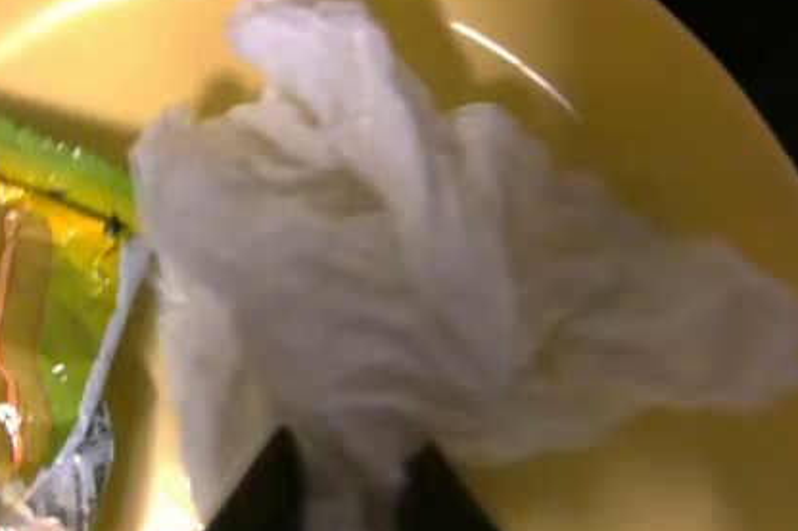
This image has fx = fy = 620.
fingertips to the yellow plate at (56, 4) - 8.7 centimetres
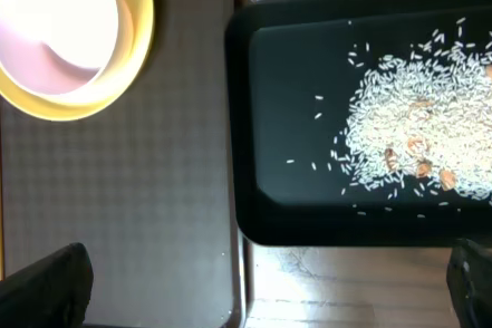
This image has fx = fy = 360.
fingertips to the black tray at (291, 38) - 24.3 centimetres
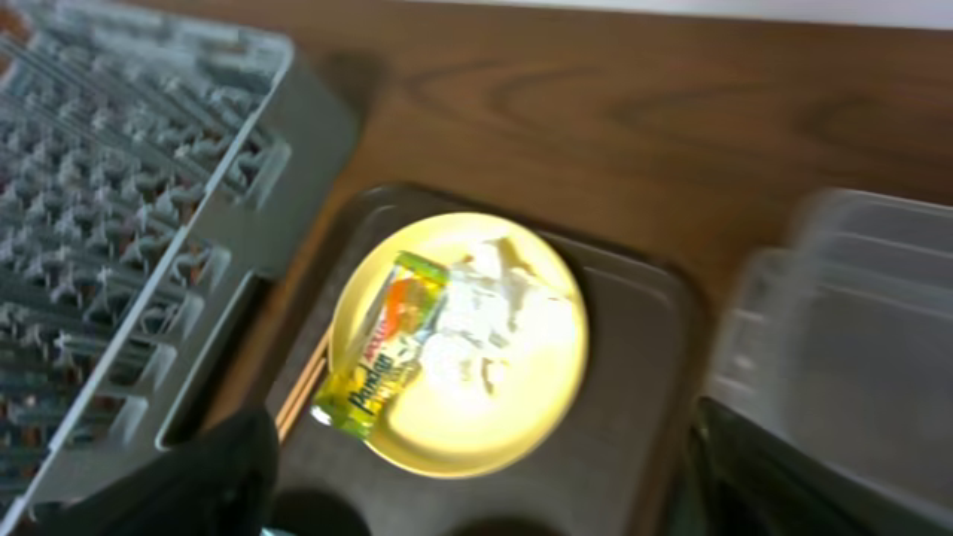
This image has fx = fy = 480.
fingertips to the black tray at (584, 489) - 24.4 centimetres
